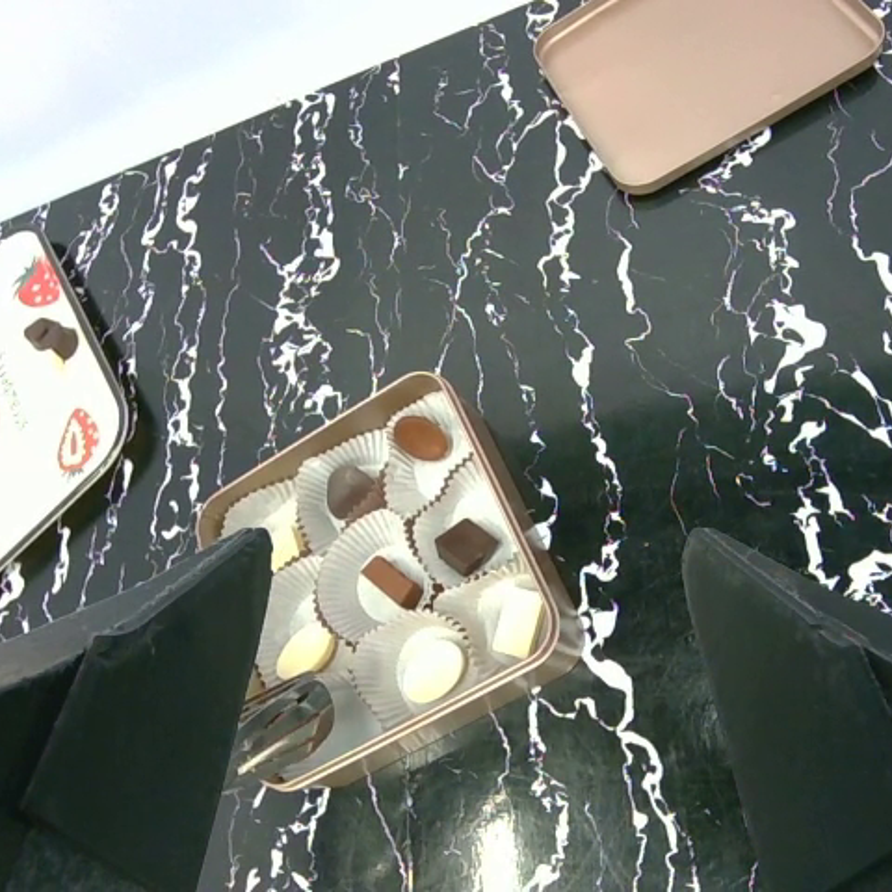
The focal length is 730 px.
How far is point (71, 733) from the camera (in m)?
0.078
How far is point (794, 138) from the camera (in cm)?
45.5
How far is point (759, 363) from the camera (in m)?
0.413
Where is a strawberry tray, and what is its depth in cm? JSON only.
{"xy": [2, 409], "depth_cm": 65.2}
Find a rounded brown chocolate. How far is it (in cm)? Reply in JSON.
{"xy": [350, 484], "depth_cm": 46.3}
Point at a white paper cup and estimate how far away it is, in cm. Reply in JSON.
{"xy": [415, 482], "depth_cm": 45.2}
